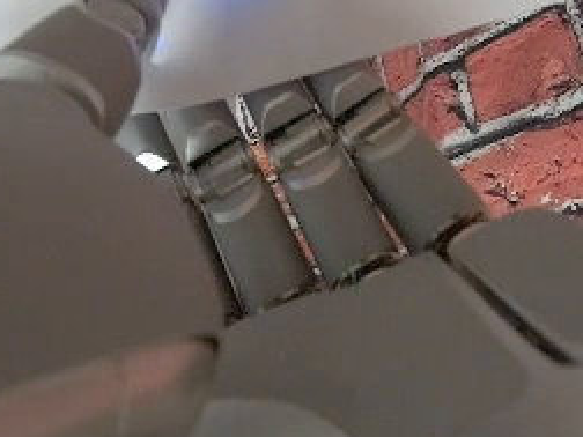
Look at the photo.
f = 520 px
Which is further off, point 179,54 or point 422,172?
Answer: Point 179,54 is farther.
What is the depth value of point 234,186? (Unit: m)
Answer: The camera is 0.121 m from point 234,186.
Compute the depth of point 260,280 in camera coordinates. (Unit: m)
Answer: Around 0.110 m.
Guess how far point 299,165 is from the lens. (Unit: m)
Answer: Looks like 0.118 m.
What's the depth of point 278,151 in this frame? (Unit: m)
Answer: The depth is 0.121 m.
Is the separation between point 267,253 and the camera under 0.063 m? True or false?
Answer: false
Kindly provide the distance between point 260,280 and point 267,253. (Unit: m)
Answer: I'd say 0.006 m.
